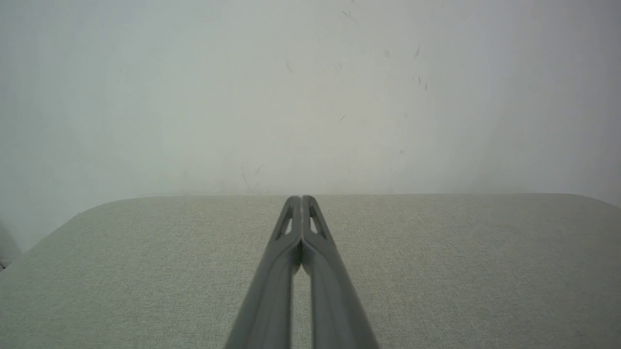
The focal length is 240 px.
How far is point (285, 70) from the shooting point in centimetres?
46.7

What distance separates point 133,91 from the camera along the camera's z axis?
46.7 centimetres

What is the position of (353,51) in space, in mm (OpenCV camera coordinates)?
(88, -228, 457)

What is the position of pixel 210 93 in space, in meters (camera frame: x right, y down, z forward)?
(-0.197, -0.153, 0.479)

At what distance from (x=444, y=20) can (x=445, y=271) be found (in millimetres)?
448

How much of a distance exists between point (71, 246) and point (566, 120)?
1021 mm

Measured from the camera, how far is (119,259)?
0.289 metres

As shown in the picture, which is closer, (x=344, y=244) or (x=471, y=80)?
(x=344, y=244)

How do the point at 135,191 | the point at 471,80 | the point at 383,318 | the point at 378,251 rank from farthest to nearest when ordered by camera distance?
the point at 135,191
the point at 471,80
the point at 378,251
the point at 383,318

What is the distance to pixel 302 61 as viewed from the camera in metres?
0.461

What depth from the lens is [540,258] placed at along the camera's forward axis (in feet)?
0.929

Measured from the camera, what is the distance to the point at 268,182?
588 millimetres

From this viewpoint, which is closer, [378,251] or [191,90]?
[378,251]

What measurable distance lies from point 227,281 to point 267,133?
1.115 feet

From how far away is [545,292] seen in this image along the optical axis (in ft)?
0.773

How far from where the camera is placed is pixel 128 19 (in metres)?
0.409

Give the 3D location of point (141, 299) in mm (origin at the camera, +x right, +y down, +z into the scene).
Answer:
(-168, 132, 234)

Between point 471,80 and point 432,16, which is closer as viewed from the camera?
point 432,16

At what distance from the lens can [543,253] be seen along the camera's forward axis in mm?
291

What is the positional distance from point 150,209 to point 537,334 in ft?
1.723

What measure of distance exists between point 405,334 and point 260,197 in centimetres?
30.8

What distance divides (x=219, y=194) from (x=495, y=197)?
0.594m

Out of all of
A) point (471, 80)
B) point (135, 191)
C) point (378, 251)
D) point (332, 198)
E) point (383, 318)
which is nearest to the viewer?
point (383, 318)
